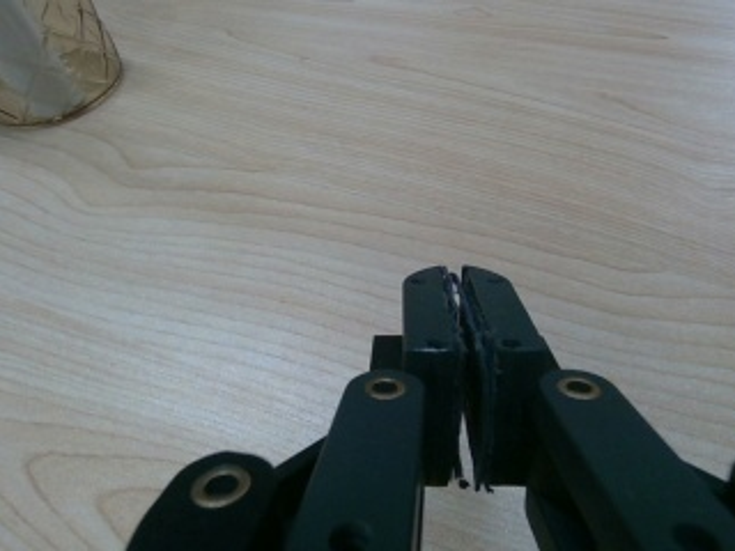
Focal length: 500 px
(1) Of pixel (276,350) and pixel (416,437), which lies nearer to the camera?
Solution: I'd say pixel (416,437).
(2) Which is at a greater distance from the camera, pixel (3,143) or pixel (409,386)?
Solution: My answer is pixel (3,143).
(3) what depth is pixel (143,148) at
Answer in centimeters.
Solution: I'd estimate 23.9 centimetres.
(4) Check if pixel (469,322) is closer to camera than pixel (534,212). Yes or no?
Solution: yes
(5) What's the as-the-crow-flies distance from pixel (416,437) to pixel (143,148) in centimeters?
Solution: Best guess: 22.2 centimetres.
